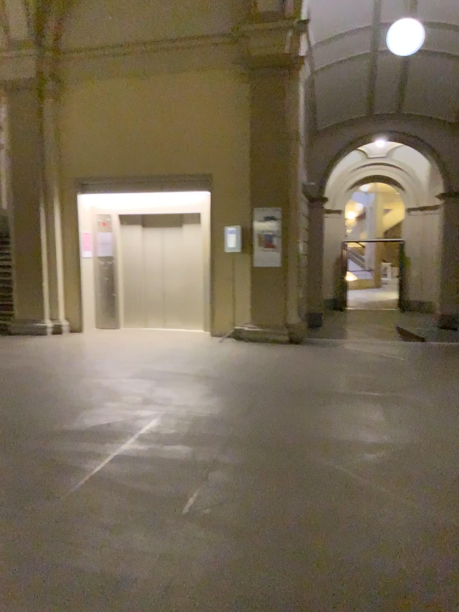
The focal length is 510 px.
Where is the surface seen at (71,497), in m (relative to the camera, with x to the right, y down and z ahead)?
(-0.88, 1.11, 2.86)

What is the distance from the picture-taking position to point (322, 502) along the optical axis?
281cm

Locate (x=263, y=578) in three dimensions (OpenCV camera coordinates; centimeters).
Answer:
(15, 119, 217)

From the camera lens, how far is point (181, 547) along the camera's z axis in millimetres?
2385

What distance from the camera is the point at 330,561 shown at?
2.28 m

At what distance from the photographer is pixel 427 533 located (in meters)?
2.50

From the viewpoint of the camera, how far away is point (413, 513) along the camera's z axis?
106 inches

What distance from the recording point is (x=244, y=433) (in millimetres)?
3896

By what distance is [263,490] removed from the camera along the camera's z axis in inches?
116

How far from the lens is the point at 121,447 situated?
11.8 feet

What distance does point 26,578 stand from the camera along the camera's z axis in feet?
7.13

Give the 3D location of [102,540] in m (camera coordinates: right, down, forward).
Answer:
(-0.60, 1.15, 2.44)

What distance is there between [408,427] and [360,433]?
42 cm

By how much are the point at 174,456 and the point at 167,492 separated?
0.52 meters

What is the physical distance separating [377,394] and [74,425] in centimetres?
278
